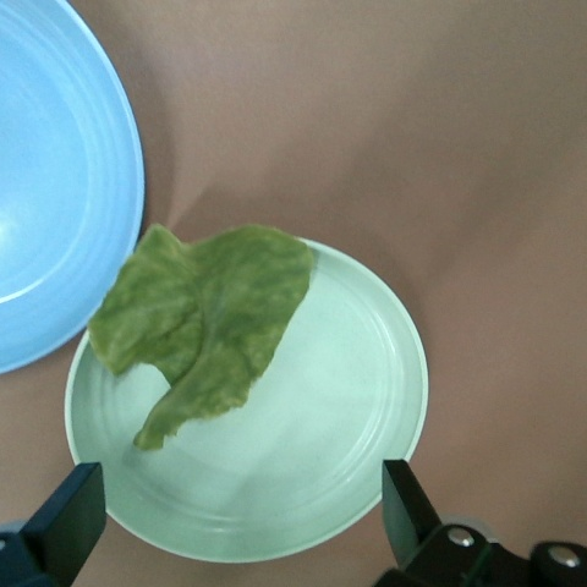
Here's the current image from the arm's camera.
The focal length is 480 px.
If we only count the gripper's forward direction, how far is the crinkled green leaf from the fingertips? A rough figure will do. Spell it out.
three inches
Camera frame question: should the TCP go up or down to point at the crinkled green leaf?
up
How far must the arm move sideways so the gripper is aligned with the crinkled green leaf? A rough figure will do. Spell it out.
one inch left
